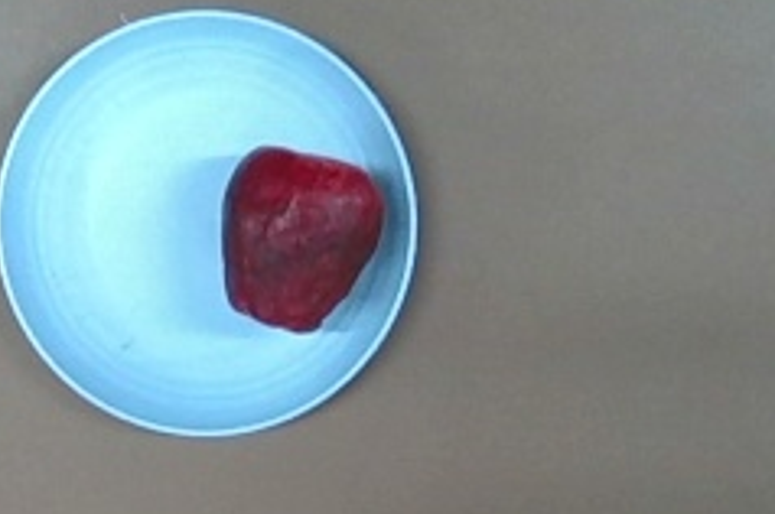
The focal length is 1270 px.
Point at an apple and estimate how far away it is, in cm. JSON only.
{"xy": [301, 239], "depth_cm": 56.8}
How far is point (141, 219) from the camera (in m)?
0.618
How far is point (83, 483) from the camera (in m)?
0.650
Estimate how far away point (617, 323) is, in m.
0.620
